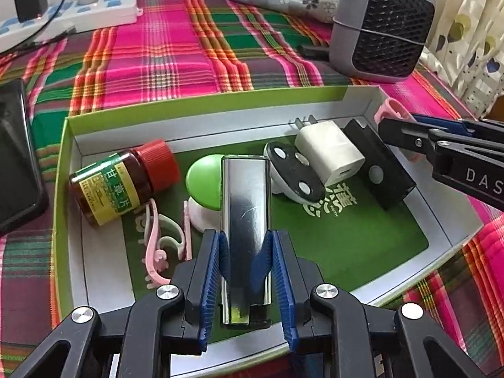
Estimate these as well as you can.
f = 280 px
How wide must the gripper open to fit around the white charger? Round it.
Around 5cm across.
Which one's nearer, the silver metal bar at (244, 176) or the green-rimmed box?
The silver metal bar, by the look of it.
